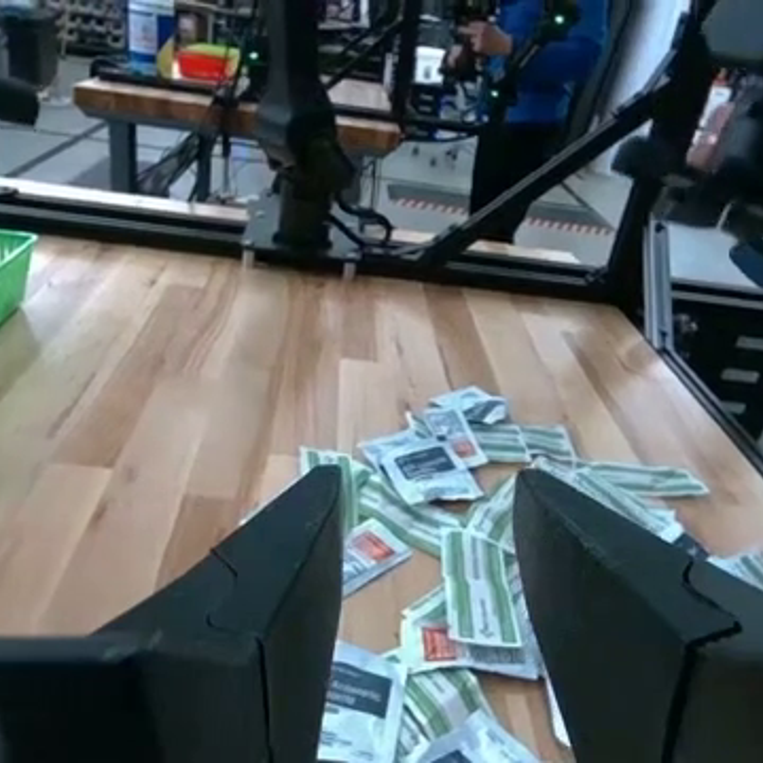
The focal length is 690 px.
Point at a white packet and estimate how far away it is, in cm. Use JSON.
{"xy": [365, 691], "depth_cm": 30.0}
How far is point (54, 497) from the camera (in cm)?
38.3
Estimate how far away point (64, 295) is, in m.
0.605
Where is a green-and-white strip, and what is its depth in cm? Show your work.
Position in the image: (484, 622)
Edges: (446, 593), (509, 585)
Span in the image = √((509 − 446)² + (593 − 585)²) = 64 px
Real span ≈ 3.5 cm
Distance = focal length × real span / span in the image = 690 × 3.5 / 64 = 37.7 cm
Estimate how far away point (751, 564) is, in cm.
41.1
